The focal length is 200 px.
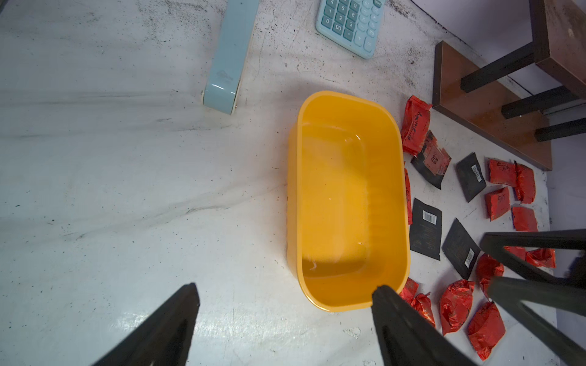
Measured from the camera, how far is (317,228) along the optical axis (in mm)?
298

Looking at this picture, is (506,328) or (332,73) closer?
(332,73)

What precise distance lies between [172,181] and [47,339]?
6.71 inches

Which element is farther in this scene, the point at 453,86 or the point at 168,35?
the point at 453,86

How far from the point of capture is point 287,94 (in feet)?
1.025

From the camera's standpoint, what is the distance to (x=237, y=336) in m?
0.246

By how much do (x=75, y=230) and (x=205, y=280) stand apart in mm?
137

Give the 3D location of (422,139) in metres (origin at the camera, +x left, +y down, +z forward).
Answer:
(-0.248, -0.071, 0.379)

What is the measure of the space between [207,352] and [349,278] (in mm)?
198

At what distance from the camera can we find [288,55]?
0.323 metres

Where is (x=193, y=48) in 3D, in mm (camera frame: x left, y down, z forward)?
(124, -163, 271)

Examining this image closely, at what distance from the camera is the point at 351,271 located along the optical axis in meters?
0.308

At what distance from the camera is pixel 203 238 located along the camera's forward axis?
24.6cm

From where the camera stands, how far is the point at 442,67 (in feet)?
1.438

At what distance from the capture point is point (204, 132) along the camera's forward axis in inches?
10.32

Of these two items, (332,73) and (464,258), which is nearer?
(332,73)

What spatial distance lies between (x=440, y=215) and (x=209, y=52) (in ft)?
1.573
